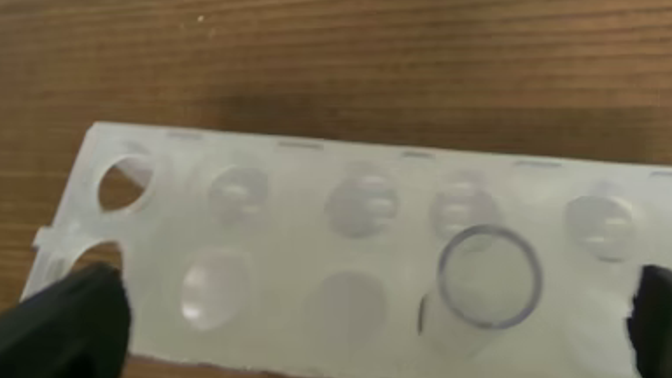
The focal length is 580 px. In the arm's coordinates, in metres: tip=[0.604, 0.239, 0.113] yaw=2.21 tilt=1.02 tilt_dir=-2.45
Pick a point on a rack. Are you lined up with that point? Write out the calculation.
Rack: at (347, 266)
Going straight down, the gripper lands at: (391, 336)
Gap right in the image ~ -0.010 m
Gap up in the image ~ 0.015 m
Image right, in the arm's axes = (cos(yaw), sin(yaw)) = (cos(2.21), sin(2.21)) = (-0.597, 0.803)
Image up, in the arm's axes = (-sin(yaw), cos(yaw)) = (-0.803, -0.597)
Move = gap right * image right + gap up * image up = -0.010 * (-0.597, 0.803) + 0.015 * (-0.803, -0.597) = (-0.006, -0.017) m
Goal = tip + move = (0.604, 0.239) + (-0.006, -0.017) = (0.598, 0.222) m
Distance to move = sqrt((-0.006)**2 + (-0.017)**2) = 0.018 m
Lined up (within 0.02 m)? 0.018 < 0.02, so yes
